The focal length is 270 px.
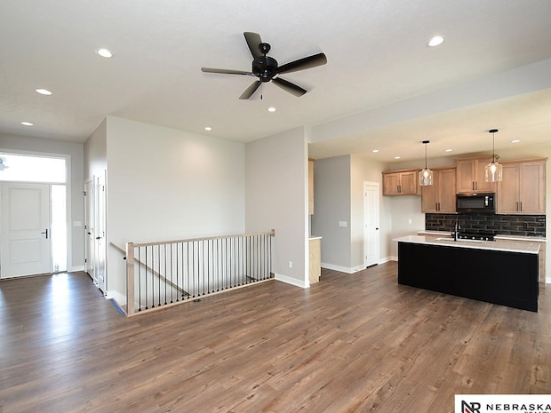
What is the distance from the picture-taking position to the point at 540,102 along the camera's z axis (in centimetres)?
335

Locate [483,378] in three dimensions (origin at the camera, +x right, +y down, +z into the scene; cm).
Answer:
(192, 159, 248)

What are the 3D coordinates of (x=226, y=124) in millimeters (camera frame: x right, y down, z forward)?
(-956, -1585, 5217)

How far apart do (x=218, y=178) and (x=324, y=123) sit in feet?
8.96

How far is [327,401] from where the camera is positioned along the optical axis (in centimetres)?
220

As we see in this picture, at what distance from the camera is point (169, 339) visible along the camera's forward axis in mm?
3234

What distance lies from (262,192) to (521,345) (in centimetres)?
486

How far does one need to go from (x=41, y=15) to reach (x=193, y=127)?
10.5 ft

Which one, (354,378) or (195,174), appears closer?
(354,378)

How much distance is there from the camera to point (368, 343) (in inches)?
124

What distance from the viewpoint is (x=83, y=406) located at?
7.07 ft

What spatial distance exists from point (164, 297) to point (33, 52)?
14.0ft

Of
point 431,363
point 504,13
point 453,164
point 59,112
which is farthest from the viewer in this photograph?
point 453,164

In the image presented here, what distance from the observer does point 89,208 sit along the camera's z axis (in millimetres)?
6021

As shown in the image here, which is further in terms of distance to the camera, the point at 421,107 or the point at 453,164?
the point at 453,164

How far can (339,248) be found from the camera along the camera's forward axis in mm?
6876

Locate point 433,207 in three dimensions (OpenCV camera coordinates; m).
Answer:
(4.18, 0.02, 7.13)

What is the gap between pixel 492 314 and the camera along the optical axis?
3968 mm

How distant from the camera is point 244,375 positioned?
2556 millimetres

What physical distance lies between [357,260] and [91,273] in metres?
6.30

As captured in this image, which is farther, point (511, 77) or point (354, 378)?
point (511, 77)

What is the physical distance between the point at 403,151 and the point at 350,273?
3.15 metres

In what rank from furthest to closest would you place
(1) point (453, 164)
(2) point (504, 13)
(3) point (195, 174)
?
1. (1) point (453, 164)
2. (3) point (195, 174)
3. (2) point (504, 13)
